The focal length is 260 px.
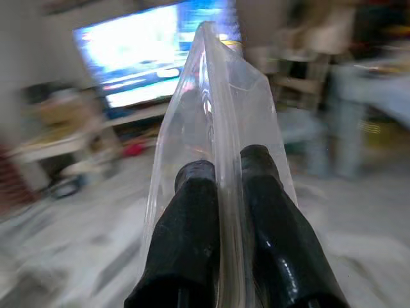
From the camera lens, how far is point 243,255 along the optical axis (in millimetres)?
70

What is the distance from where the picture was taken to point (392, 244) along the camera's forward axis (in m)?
0.951

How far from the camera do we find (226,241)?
7.0 cm

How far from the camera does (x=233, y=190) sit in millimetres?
80

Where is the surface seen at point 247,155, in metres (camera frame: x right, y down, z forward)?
(0.015, 0.001, 0.092)

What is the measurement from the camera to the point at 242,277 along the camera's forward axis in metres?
0.069

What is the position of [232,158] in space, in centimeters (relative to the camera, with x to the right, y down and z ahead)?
(1.0, 0.2, 9.3)

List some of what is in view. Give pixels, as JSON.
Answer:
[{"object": "clear container", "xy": [217, 96]}]

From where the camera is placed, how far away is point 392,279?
0.872 m

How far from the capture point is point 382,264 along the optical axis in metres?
0.909

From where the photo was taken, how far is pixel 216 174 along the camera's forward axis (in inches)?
3.38
